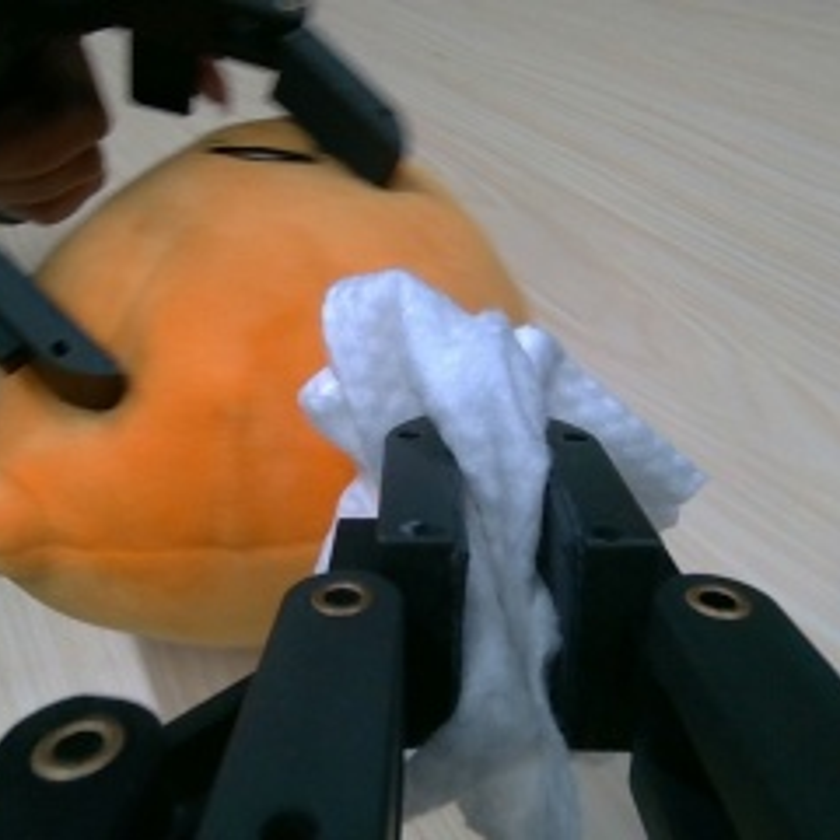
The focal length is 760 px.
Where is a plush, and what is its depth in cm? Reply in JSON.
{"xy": [148, 505], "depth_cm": 13.9}
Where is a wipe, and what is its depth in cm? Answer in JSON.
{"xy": [439, 362], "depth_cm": 9.9}
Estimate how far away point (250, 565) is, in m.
0.13
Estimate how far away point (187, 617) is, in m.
0.14
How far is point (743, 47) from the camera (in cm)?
42.0
